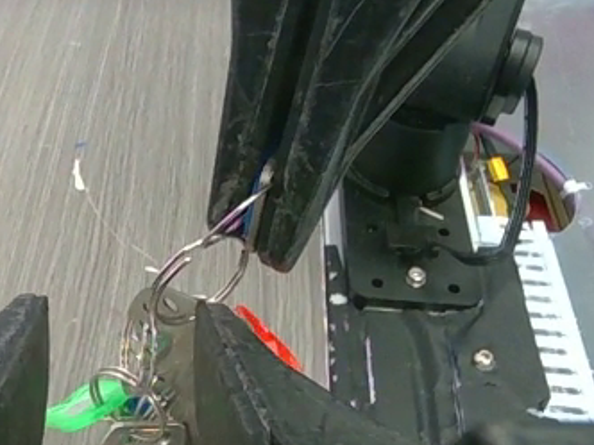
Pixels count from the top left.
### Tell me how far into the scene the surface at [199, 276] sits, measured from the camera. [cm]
That's 43.1 centimeters.

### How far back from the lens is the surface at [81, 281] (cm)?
That's 41.9 centimeters.

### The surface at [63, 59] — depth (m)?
That's 0.552 meters.

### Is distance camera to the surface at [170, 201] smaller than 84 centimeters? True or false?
true

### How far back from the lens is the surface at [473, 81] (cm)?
It's about 38.5 centimeters away.

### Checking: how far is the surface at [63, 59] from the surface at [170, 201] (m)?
~0.166 meters

